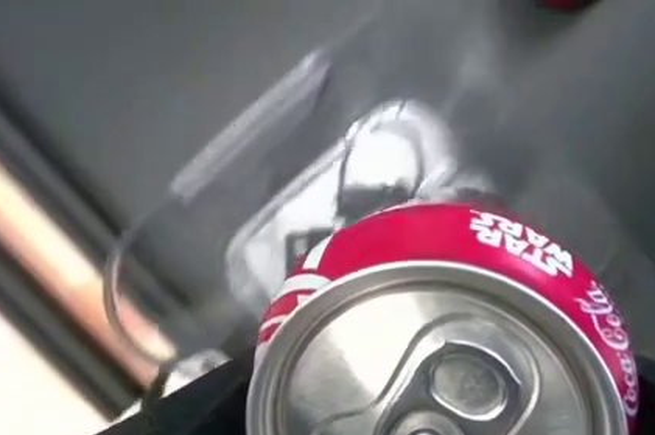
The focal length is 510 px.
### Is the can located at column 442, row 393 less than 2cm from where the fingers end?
no

